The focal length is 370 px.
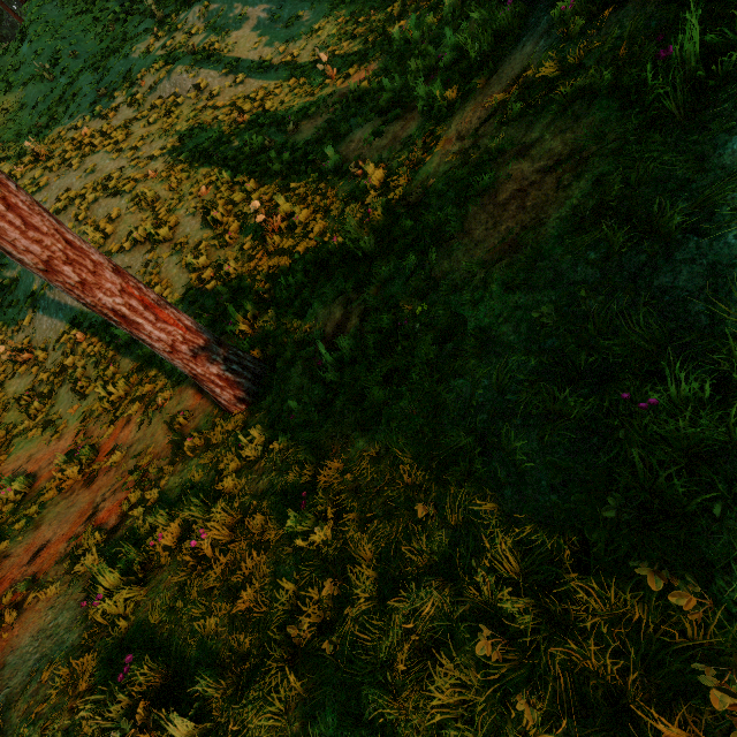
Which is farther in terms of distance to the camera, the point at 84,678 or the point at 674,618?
the point at 84,678

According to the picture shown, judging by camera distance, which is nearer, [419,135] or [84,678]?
[84,678]

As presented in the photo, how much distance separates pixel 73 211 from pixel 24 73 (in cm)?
1609

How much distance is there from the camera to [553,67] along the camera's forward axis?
3.45 metres

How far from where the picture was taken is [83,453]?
6.54 meters

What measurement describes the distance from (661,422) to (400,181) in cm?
470

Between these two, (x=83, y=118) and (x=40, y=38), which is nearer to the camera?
(x=83, y=118)

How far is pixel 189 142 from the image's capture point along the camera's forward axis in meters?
12.1

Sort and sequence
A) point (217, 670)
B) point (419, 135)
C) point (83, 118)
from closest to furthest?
point (217, 670)
point (419, 135)
point (83, 118)

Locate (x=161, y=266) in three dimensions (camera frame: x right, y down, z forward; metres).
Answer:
(-5.30, -2.61, 9.45)

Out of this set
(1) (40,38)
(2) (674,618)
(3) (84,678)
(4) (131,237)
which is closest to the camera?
(2) (674,618)

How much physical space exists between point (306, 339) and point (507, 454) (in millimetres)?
3388

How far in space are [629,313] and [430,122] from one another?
15.3 ft

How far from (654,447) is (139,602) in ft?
15.2

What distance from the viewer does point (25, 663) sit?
371cm

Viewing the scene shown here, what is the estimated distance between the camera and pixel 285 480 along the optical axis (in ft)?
12.0

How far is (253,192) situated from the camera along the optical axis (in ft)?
31.5

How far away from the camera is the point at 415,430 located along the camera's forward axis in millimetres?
2793

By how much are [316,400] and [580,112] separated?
3.56m

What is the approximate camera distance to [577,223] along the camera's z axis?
2531 millimetres

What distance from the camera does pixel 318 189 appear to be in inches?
320

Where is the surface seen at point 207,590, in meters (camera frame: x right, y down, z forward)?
(-1.49, 2.06, 3.43)

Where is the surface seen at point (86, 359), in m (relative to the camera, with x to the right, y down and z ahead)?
(-7.07, -0.22, 9.25)
